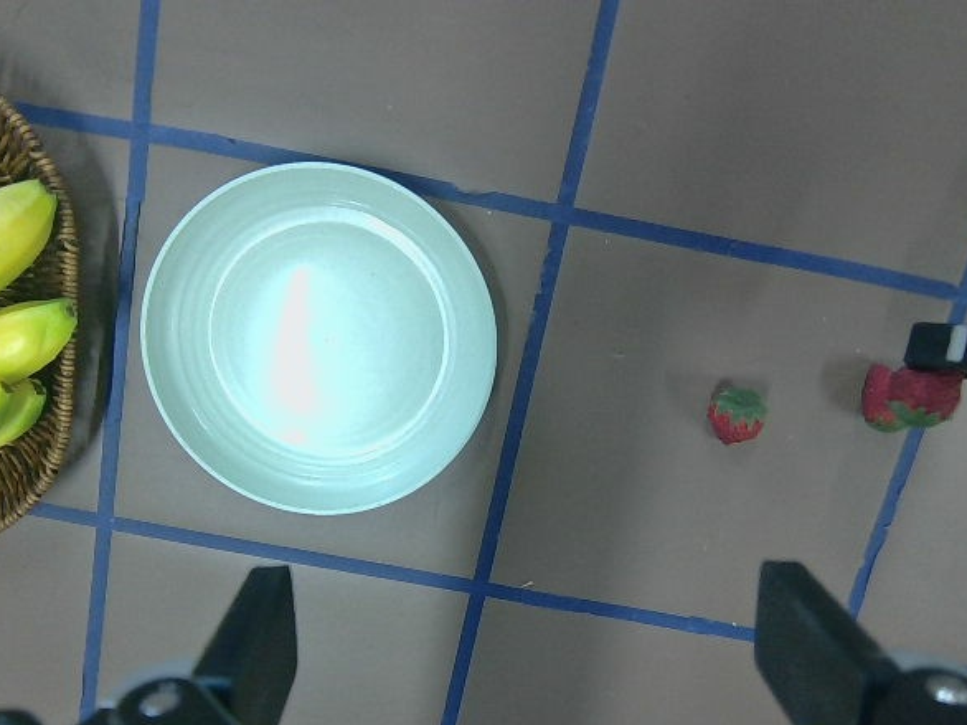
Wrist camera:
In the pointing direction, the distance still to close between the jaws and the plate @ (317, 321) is 11.4 in.
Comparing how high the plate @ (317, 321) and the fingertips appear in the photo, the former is higher.
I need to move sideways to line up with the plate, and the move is 4.1 in to the left.
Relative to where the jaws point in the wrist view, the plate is 0.8 in up.
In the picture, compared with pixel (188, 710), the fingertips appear higher.
